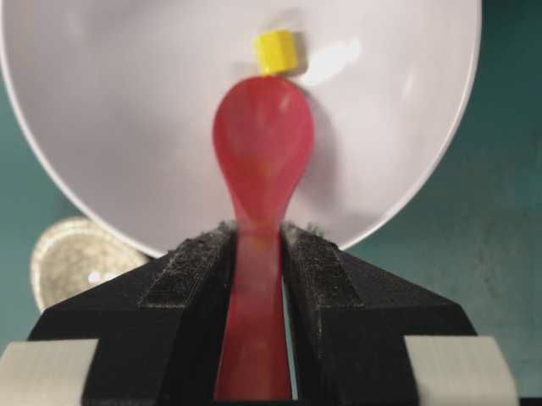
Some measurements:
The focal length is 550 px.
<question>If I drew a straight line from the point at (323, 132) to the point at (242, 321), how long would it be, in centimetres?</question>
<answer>10.8 cm</answer>
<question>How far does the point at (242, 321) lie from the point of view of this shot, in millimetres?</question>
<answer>123 mm</answer>
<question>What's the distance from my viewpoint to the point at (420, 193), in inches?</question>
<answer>9.3 in</answer>
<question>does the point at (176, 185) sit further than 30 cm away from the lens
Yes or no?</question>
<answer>no</answer>
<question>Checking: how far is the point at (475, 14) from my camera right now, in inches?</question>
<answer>6.1 in</answer>
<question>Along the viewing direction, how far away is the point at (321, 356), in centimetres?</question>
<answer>8.4 cm</answer>
